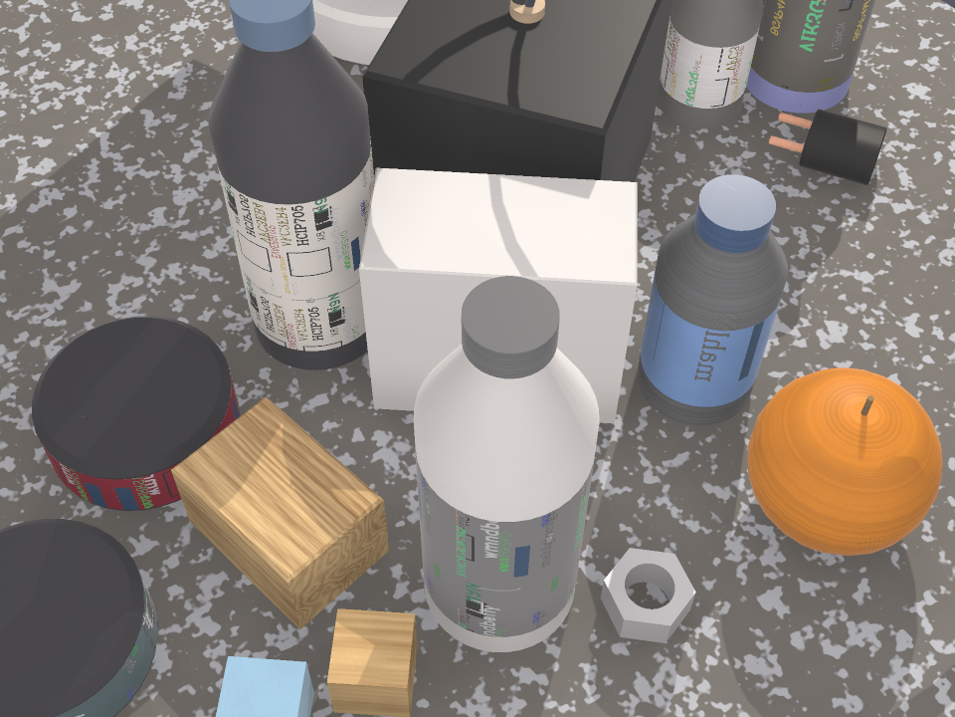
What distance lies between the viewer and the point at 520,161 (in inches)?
21.81

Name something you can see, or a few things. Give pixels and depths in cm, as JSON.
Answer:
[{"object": "bottle", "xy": [503, 471], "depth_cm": 41.1}]

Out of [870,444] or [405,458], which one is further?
[405,458]

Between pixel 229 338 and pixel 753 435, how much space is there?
0.817 feet

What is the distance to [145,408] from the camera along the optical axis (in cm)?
54.3

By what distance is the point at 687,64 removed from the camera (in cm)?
66.3

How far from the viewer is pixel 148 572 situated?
21.11 inches

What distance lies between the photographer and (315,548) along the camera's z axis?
0.49 meters

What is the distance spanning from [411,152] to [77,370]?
17.5 cm

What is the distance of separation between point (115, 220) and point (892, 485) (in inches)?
15.67

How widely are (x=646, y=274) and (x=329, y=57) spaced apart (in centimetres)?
21.2

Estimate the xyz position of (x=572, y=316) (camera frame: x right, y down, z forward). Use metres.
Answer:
(0.039, -0.017, 0.519)

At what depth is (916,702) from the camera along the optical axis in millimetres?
504

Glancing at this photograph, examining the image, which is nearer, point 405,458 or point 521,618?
point 521,618

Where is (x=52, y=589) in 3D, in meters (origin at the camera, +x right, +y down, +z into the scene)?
(-0.164, 0.089, 0.493)

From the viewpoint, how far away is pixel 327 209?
0.52 m

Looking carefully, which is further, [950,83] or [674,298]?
[950,83]

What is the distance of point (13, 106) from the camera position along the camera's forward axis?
703 millimetres
